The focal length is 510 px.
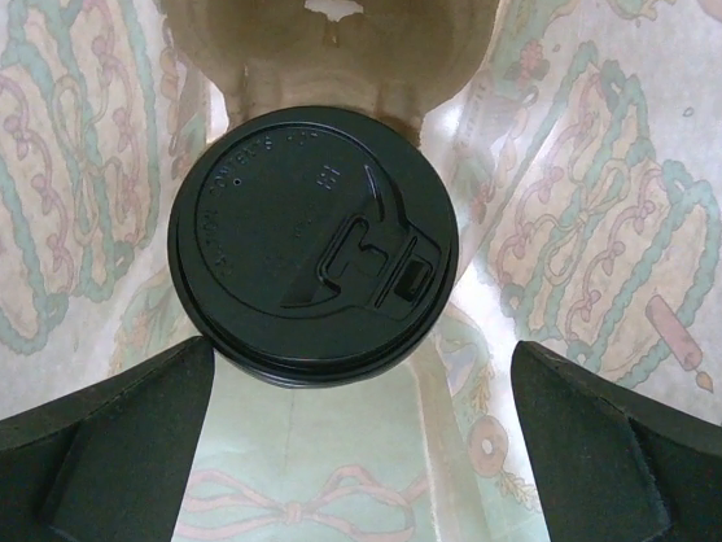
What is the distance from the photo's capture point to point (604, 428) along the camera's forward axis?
8.9 centimetres

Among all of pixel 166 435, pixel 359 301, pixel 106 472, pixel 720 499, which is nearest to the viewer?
pixel 720 499

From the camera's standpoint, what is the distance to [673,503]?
6.9 centimetres

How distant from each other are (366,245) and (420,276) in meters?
0.017

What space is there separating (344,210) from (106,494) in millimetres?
84

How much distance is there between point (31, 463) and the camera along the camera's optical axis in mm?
69

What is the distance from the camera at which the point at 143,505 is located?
0.103 meters

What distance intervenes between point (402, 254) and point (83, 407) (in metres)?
0.081

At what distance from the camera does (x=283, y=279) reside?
0.134 metres

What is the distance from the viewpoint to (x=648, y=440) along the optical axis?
0.076 metres

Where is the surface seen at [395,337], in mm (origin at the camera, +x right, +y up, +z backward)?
(9, -17, -133)

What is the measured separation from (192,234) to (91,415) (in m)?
0.061

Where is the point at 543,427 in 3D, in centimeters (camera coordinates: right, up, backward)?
(4.4, -3.7, -12.0)

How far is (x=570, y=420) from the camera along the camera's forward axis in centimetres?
10.4

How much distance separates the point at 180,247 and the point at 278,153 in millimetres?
36

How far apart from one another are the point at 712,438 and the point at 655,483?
0.43 inches

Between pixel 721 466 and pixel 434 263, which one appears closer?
pixel 721 466

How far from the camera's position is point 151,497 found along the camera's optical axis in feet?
0.348

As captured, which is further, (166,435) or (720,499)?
(166,435)

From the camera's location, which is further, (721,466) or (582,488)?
(582,488)

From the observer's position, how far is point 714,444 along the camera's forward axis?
71mm

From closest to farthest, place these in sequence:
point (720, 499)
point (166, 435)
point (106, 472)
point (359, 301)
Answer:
1. point (720, 499)
2. point (106, 472)
3. point (166, 435)
4. point (359, 301)

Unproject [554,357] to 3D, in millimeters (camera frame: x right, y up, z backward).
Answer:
(47, -21, -122)
